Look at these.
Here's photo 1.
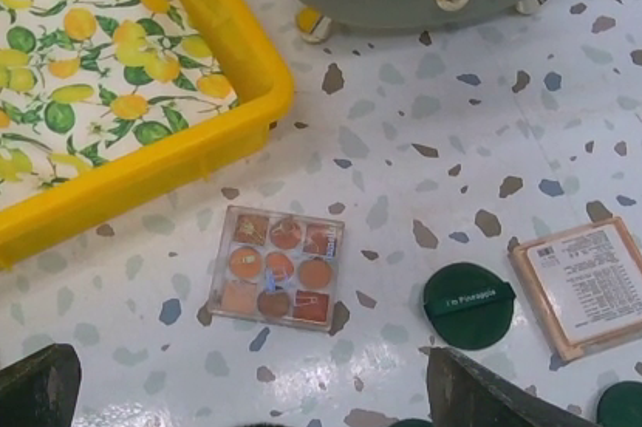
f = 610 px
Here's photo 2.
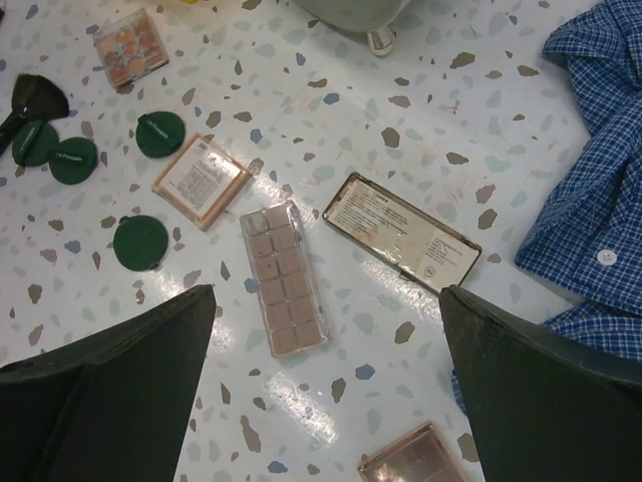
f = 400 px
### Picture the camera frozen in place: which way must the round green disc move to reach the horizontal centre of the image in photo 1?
left

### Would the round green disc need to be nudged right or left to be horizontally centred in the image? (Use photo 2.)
right

